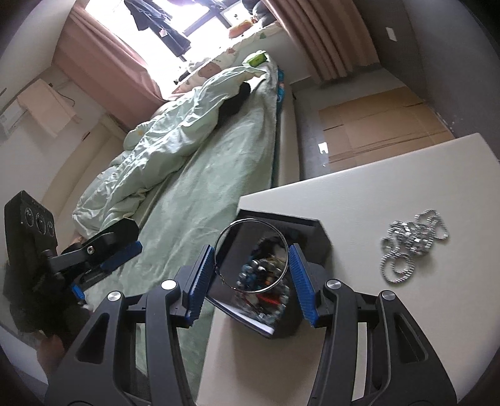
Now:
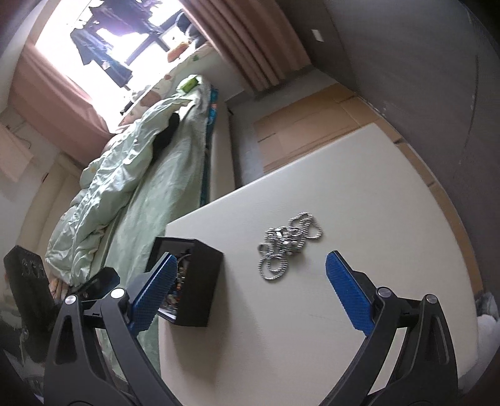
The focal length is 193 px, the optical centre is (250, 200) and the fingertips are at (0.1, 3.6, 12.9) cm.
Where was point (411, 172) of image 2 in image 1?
out of view
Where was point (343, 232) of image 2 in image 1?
[473, 237]
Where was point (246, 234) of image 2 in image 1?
[358, 223]
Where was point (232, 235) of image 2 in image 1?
[341, 222]
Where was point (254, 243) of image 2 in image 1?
[375, 236]
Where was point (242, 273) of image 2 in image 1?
[357, 270]
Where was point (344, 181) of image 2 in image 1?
[461, 184]
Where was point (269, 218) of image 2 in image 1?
[385, 208]
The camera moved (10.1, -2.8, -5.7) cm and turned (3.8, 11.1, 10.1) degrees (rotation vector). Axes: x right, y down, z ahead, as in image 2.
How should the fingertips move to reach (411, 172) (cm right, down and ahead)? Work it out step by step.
Match in image 1: out of view, so can't triangulate
Estimated depth ≈ 17.1 cm
Right of the camera ≈ 19.5 cm
Down from the camera ≈ -3.4 cm
From the fingertips = (right, down, depth) - fingertips = (19.5, -3.4, 17.1) - (0.1, 3.6, 12.9) = (19.4, -7.0, 4.2) cm
Between the fingers? no
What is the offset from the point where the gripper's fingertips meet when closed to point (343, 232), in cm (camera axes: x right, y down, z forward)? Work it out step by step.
Match in image 1: (473, 237)
Lens distortion: too large to triangulate
Estimated depth ≈ 19.6 cm
Right of the camera ≈ 10.4 cm
Down from the camera ≈ 3.7 cm
From the fingertips = (right, down, depth) - fingertips = (10.4, 3.7, 19.6) - (0.1, 3.6, 12.9) = (10.3, 0.1, 6.7) cm
Between the fingers? no
